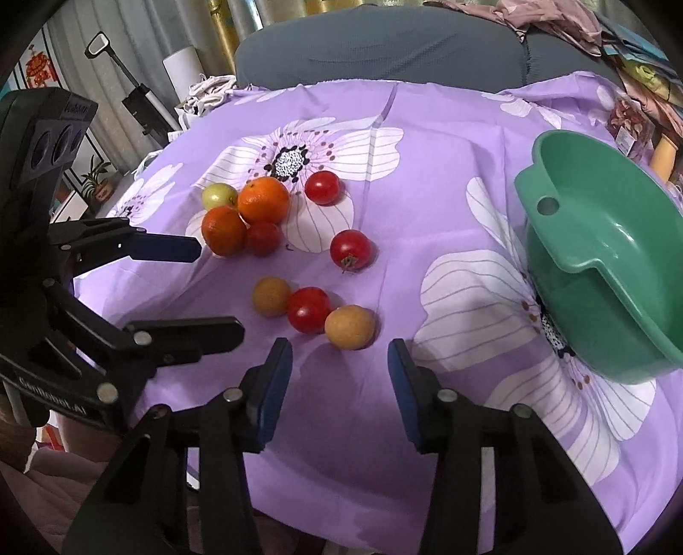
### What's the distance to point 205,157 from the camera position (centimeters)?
33.8 cm

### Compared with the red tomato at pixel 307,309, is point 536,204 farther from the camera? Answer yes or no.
no

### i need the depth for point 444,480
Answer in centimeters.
4.4 cm

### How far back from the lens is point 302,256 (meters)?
0.199 m

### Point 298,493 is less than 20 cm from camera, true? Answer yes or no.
yes

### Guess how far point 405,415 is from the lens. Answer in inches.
3.2 in

